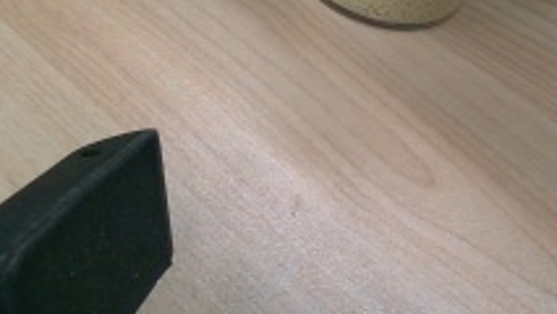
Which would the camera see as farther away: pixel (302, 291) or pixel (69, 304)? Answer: pixel (302, 291)
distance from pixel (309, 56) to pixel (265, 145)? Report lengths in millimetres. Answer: 34 mm
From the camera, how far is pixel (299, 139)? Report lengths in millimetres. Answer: 141 mm
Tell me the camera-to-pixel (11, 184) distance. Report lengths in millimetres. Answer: 126 mm
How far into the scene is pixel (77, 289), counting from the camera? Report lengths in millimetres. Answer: 72 mm
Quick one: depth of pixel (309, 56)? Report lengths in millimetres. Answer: 159 mm
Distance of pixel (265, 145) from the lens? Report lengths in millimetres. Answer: 139 mm
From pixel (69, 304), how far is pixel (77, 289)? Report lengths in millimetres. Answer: 2 mm
